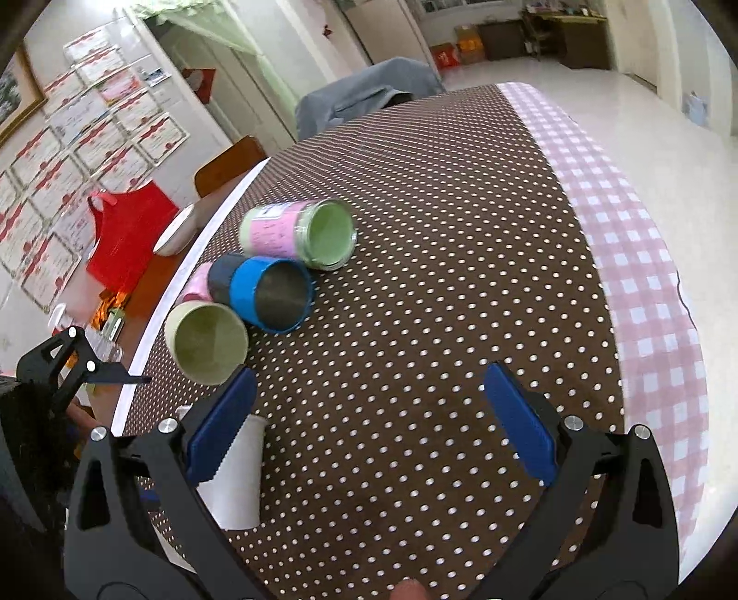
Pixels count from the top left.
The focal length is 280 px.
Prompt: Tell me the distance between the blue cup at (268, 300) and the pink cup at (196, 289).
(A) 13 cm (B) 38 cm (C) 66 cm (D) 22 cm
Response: (A) 13 cm

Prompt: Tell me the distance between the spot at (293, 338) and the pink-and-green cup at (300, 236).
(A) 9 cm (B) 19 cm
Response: (A) 9 cm

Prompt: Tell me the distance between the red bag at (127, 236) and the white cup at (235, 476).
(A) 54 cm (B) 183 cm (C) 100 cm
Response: (C) 100 cm

